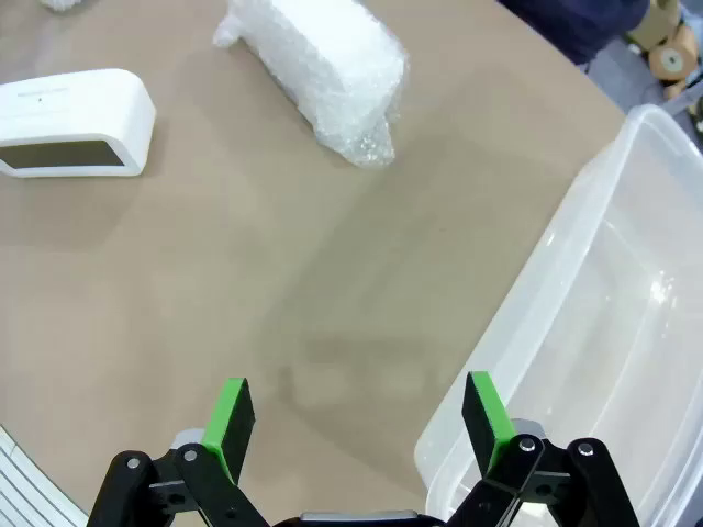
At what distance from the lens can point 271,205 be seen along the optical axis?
0.884ft

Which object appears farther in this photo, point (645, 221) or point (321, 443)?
point (645, 221)

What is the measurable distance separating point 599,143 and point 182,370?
41.1cm

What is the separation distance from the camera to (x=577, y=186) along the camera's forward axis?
0.29 m

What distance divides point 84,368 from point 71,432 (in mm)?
51

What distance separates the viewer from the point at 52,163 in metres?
0.22

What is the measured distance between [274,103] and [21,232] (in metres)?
0.23

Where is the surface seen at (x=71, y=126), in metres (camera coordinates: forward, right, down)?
(0.185, -0.166, -0.086)

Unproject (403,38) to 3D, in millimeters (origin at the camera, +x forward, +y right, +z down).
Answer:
(307, 45, -203)

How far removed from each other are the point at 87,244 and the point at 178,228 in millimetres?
73

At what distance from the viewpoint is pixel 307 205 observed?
27.3 centimetres

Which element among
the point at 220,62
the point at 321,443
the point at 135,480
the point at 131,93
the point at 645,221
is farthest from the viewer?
the point at 645,221

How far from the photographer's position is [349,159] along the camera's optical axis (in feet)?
0.92

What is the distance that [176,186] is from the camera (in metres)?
0.26

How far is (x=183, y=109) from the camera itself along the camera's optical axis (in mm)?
269

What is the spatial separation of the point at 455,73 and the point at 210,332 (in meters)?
0.28

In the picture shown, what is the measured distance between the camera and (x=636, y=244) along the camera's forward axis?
31.6 cm

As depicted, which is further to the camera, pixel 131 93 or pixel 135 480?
pixel 131 93

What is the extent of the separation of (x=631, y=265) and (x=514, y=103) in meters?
0.18

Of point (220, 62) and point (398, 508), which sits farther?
point (220, 62)

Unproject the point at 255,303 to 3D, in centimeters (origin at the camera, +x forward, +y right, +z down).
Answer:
(25.9, -6.4, 2.1)

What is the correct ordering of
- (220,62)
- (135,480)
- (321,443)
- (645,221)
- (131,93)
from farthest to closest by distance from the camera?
(645,221)
(220,62)
(321,443)
(131,93)
(135,480)

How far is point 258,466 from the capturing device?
9.61 inches
